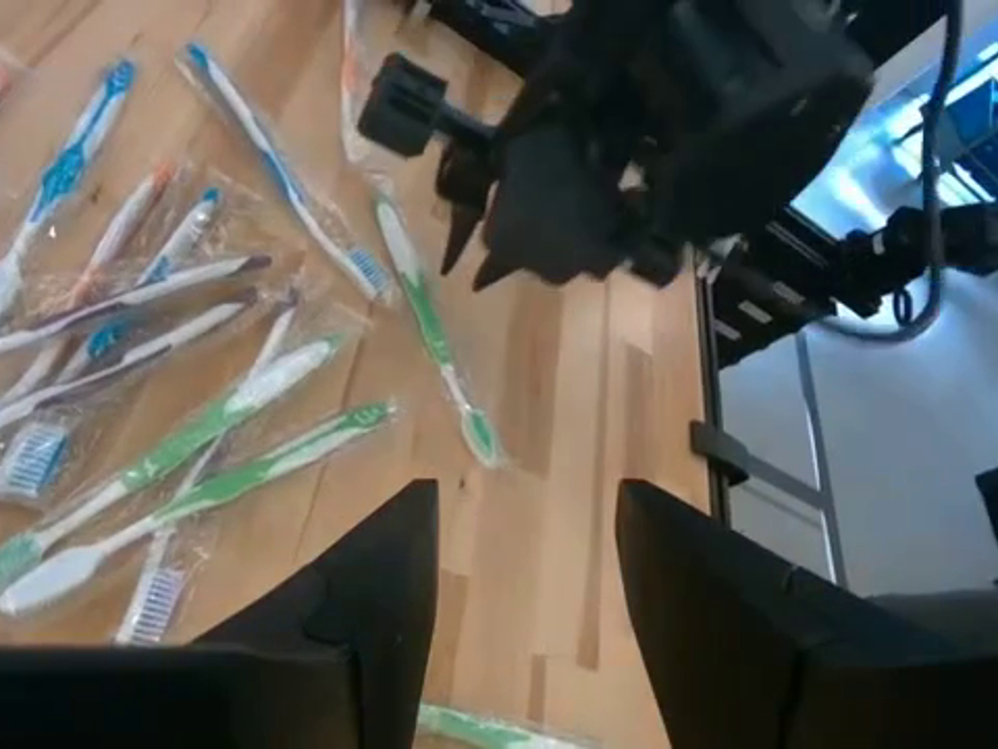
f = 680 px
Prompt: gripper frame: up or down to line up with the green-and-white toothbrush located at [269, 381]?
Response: Down.

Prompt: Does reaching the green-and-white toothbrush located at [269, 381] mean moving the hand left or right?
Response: Left.

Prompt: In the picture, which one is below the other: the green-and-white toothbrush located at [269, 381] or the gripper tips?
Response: The gripper tips.

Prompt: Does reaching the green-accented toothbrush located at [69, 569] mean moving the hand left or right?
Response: Left.

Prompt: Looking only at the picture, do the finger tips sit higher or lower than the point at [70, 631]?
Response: Higher.

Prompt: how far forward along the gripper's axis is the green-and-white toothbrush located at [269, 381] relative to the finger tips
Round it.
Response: About 8 in.

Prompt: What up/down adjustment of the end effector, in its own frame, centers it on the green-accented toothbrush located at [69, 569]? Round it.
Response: Down: 4 in.

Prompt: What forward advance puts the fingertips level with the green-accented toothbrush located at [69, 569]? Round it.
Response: About 4 in.

